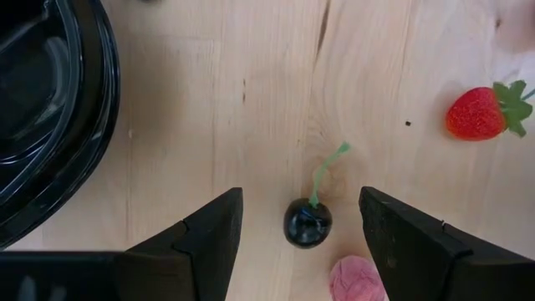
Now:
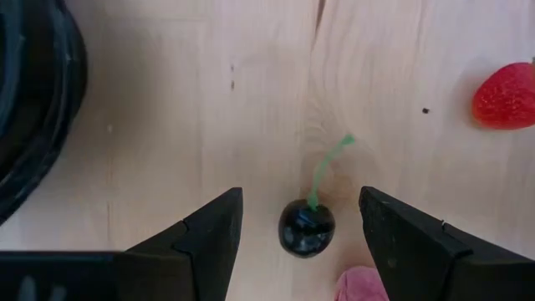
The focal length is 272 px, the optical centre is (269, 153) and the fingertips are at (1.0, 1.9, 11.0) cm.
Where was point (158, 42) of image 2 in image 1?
[176, 56]
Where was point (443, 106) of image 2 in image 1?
[423, 120]
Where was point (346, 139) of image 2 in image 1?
[343, 147]
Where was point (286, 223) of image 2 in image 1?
[290, 218]
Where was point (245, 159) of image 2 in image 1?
[254, 162]
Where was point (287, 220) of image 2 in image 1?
[291, 216]
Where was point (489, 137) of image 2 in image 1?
[459, 147]
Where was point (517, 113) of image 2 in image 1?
[480, 128]
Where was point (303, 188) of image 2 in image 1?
[304, 188]
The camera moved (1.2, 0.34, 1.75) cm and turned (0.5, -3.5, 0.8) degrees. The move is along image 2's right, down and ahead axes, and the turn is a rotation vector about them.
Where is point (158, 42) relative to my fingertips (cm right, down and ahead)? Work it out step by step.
Same point in image 1: (176, 56)
Lens distortion: small
Corrected for the turn = (176, 56) rotated by (-0.5, 3.5, -0.8) degrees = (193, 62)
Disparity in x = 193 - 158 = 35 px
Pixels from centre = 193 - 269 = -76 px
Depth = (focal length * move right - pixels from centre * move ahead) / disparity = (272 * 1.2 - (-76) * 1.75) / 35 = (326.4 - (-133)) / 35 = 459.4 / 35 = 13.1 cm
Right of the camera = (x - centre x) * depth / focal length = (158 - 269) * 13.1 / 272 = -5.3 cm
Down from the camera = (y - centre y) * depth / focal length = (42 - 153) * 13.1 / 272 = -5.3 cm
Offset = (right, down, depth) - fingertips = (-5.3, -5.3, 13.1) - (1.0, 1.9, 11.0) = (-6.3, -7.2, 2.1) cm
If I closed now, would that point be between the fingertips? no
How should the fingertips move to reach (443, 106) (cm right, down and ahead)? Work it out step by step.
Same point in image 1: (423, 120)
Lens distortion: small
Corrected for the turn = (423, 120) rotated by (-0.5, 3.5, -0.8) degrees = (445, 119)
Disparity in y = 119 - 106 = 13 px
Pixels from centre = 119 - 153 = -34 px
Depth = (focal length * move down - pixels from centre * move ahead) / disparity = (272 * 0.34 - (-34) * 1.75) / 13 = (92.48 - (-59.5)) / 13 = 151.98 / 13 = 11.7 cm
Right of the camera = (x - centre x) * depth / focal length = (443 - 269) * 11.7 / 272 = 7.5 cm
Down from the camera = (y - centre y) * depth / focal length = (106 - 153) * 11.7 / 272 = -2.0 cm
Offset = (right, down, depth) - fingertips = (7.5, -2.0, 11.7) - (1.0, 1.9, 11.0) = (6.5, -3.9, 0.7) cm
If I closed now, would that point be between the fingertips? no
